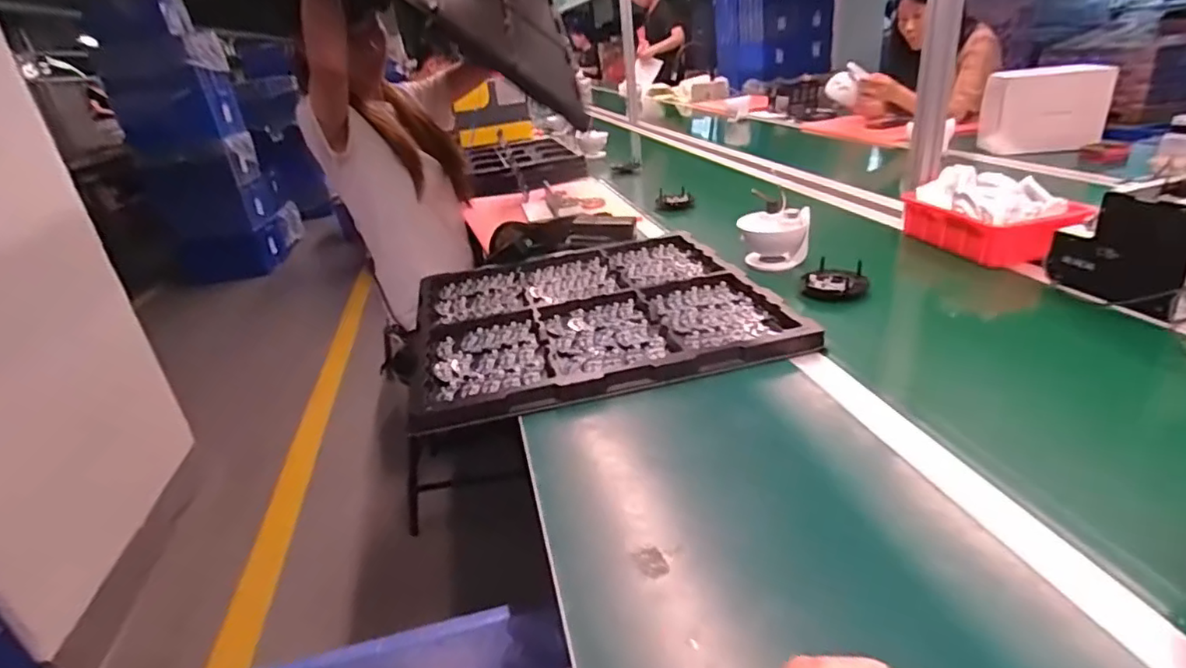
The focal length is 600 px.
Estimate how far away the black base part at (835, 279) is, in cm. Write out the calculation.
Edge pixels: (801, 277), (869, 283)
Actual span ≈ 10.6 cm
Apparent span = √((869 − 801)² + (283 − 277)²) = 68 px
Depth = focal length × actual span ÷ apparent span = 600 × 10.6 ÷ 68 = 93.5 cm
